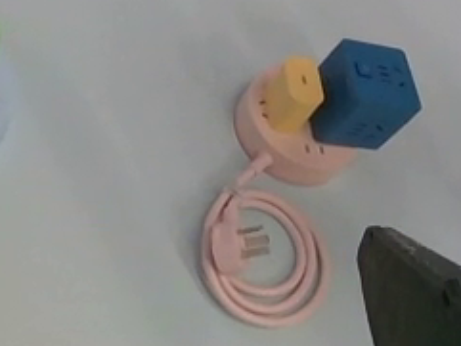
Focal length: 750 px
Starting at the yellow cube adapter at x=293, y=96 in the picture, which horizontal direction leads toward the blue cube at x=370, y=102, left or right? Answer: right
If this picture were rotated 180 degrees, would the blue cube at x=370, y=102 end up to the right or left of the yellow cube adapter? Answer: left
